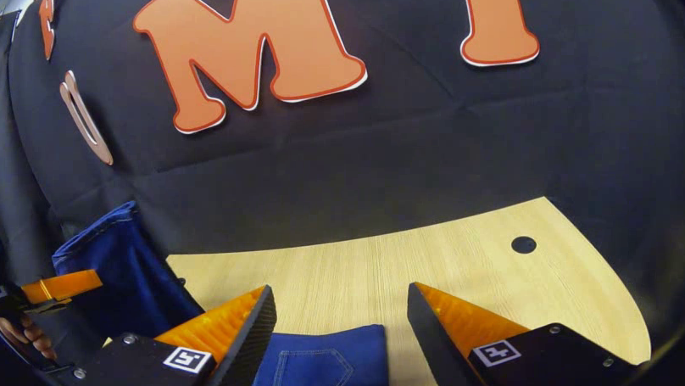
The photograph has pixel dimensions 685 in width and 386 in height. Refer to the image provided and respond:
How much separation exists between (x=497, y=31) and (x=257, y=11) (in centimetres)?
37.4

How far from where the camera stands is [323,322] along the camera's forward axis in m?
0.421

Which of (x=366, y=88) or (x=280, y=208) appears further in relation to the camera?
(x=280, y=208)

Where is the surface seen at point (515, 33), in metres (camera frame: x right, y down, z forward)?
(0.286, -0.282, 0.296)

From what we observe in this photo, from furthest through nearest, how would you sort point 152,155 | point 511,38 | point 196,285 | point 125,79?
point 196,285 → point 152,155 → point 125,79 → point 511,38

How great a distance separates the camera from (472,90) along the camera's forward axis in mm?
369

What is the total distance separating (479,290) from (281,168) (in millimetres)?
424

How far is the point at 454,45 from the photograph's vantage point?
326mm

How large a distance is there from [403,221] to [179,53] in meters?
0.573

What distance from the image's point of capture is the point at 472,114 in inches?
15.60

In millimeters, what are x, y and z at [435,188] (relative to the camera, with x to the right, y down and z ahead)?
(179, -7, 501)

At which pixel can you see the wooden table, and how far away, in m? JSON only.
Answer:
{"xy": [381, 269], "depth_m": 0.502}

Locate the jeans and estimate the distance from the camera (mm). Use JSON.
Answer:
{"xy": [320, 376], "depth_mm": 305}

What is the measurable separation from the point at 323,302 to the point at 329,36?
50.2 centimetres

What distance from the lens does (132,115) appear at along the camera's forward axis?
42.2 centimetres

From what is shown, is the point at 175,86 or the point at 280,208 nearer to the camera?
the point at 175,86

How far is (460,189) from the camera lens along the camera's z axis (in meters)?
0.501

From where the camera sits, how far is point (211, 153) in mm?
469

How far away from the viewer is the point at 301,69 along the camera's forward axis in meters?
0.361
